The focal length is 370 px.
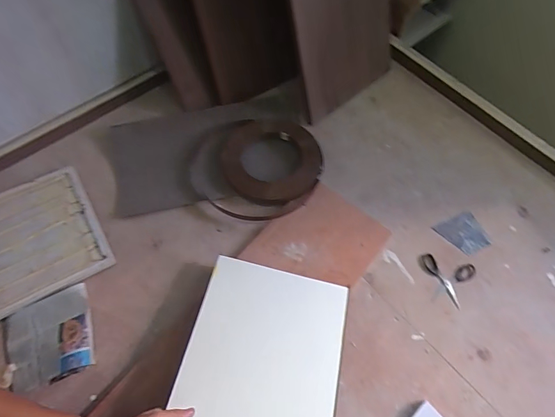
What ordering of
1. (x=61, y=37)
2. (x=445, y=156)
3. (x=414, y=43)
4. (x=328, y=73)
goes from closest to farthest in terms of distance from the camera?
(x=61, y=37) → (x=445, y=156) → (x=328, y=73) → (x=414, y=43)

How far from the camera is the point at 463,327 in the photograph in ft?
2.630

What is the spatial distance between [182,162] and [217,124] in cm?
14.9

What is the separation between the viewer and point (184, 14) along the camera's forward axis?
1.115 metres

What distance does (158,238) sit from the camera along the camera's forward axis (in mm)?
898

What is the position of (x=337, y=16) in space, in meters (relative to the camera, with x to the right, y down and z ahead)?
(0.157, -0.500, 0.960)

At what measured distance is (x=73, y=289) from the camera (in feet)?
2.615

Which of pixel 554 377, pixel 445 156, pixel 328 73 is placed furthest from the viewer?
pixel 328 73

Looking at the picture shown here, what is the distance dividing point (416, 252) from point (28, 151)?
1.027 meters

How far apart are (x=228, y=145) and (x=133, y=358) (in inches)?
21.85

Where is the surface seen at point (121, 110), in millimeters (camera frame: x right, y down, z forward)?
(-453, -284, 1069)

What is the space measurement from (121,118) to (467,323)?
103.6 cm

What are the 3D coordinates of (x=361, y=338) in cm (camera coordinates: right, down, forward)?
(18.0, 27.7, 79.0)

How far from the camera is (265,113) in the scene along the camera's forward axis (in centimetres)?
106.0

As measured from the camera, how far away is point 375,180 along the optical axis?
0.958m

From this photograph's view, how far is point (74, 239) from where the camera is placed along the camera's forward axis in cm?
86.3

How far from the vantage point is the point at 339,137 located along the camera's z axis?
102.4 centimetres

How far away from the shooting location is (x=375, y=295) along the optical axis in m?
0.833

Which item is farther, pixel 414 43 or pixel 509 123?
pixel 414 43

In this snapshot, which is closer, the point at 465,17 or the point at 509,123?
the point at 509,123

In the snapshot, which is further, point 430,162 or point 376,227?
point 430,162

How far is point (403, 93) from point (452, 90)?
144mm

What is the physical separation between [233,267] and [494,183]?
2.371 feet
